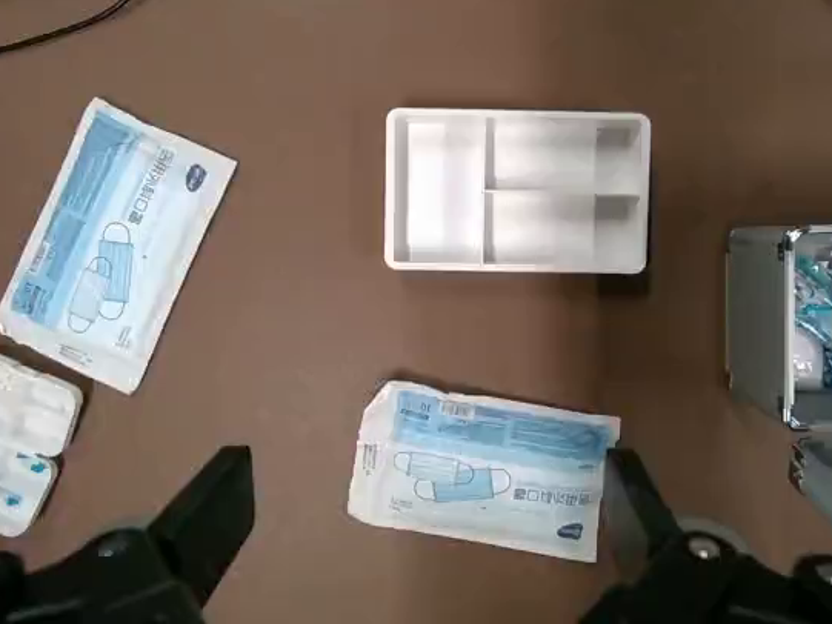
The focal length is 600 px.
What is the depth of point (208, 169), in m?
0.564
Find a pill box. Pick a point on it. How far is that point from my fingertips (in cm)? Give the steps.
Where the fingertips would meet: at (432, 457), depth ≈ 15.6 cm
Pill box: at (22, 409), depth ≈ 56.6 cm
Forward = object depth − fingertip depth = 56.6 − 15.6 = 41.0 cm
Right of the fingertips ≈ -41.5 cm
Down from the fingertips ≈ 8.9 cm
Distance = √(forward² + right² + down²) = √(41.0² + (-41.5)² + 8.9²) = 59.0 cm
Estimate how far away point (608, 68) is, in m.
0.562
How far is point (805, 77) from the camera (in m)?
0.563
